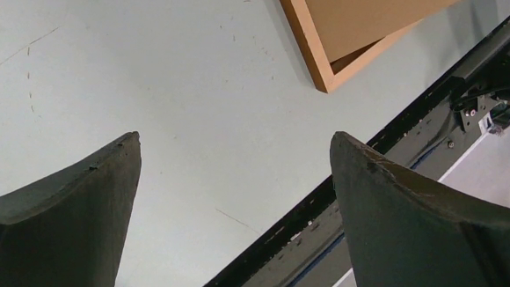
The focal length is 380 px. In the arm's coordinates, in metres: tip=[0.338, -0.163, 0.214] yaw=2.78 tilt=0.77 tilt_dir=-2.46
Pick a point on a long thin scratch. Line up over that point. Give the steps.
Long thin scratch: pixel (19, 51)
Going straight down, the gripper lands at: (132, 66)
Gap right in the picture ≈ -0.085 m
Gap up in the picture ≈ 0.017 m
Picture right, in the arm's axes = (cos(yaw), sin(yaw)) = (cos(2.78), sin(2.78)) = (-0.935, 0.354)
Picture up, in the arm's axes = (-sin(yaw), cos(yaw)) = (-0.354, -0.935)
Move = gap right * picture right + gap up * picture up = -0.085 * (-0.935, 0.354) + 0.017 * (-0.354, -0.935) = (0.073, -0.046) m
Goal = tip + move = (0.338, -0.163) + (0.073, -0.046) = (0.411, -0.209) m
Distance to move = sqrt(0.073^2 + (-0.046)^2) = 0.086 m
Lined up before moving (within 0.02 m)? 0.086 >= 0.02, so no
